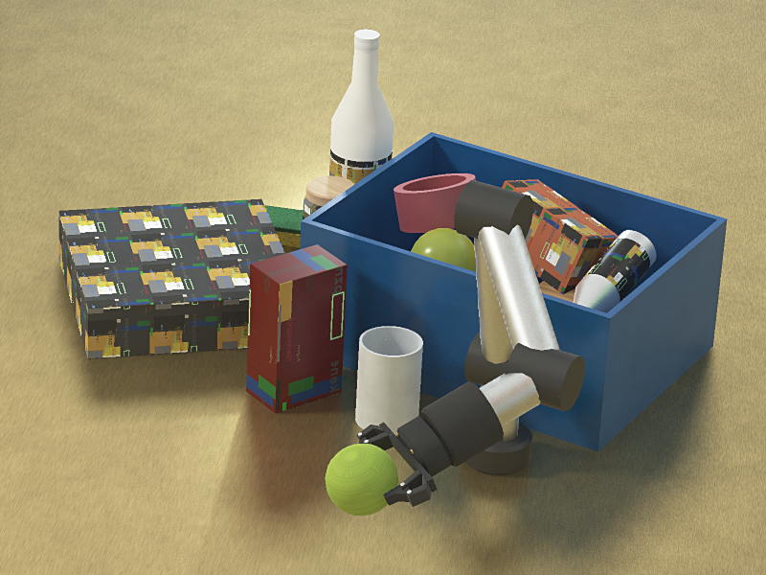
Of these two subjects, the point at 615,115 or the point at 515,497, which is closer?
the point at 515,497

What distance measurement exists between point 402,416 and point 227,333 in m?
0.27

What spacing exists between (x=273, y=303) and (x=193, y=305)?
0.574 feet

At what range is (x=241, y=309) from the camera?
3.68 metres

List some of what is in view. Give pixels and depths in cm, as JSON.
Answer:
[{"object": "bottle", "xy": [616, 272], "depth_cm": 358.4}]

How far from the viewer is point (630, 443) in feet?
11.65

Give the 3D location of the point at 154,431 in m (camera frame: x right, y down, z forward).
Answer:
(-0.255, 0.161, 3.523)

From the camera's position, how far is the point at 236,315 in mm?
3679

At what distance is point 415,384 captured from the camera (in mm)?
3526

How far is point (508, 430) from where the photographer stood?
346.7 cm

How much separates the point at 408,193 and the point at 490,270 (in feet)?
1.37

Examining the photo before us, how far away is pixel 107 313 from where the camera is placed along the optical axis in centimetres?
363.9

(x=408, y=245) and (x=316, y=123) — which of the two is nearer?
(x=408, y=245)

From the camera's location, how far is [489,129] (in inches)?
168.24

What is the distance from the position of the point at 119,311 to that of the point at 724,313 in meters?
0.75

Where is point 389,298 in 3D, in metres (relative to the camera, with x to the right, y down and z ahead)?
(0.007, 0.013, 3.601)

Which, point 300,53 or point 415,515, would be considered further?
point 300,53

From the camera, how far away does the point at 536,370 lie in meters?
3.21
